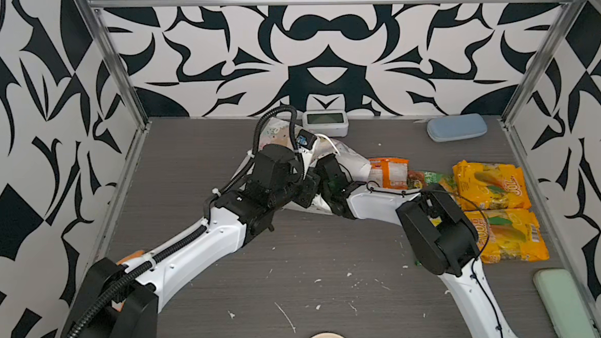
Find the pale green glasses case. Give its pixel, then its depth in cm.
(573, 320), 81.3 cm
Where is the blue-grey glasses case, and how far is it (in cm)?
(440, 129), 117.5 cm
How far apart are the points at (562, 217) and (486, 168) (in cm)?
23.4
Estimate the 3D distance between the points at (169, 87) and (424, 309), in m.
0.932
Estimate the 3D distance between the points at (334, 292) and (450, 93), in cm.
71.5
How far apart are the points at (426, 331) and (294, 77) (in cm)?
76.1
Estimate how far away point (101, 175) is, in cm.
102.7
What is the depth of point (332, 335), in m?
0.789
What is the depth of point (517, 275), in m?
0.906
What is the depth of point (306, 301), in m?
0.871
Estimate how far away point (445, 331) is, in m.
0.835
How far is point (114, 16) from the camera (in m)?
1.007
